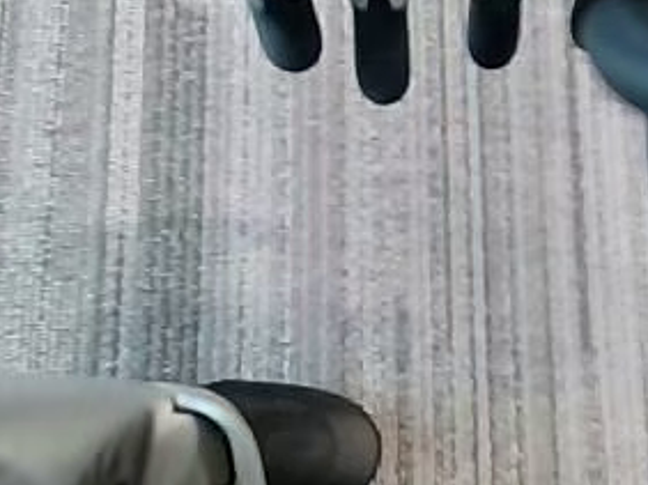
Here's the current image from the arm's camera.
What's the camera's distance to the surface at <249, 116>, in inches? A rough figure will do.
~17 inches

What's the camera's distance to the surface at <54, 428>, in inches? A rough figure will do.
~5 inches

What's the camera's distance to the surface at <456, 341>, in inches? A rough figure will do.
~17 inches

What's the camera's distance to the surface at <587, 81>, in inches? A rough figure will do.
~19 inches

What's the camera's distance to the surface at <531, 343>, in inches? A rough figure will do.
~17 inches

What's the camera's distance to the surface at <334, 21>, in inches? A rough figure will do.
~17 inches

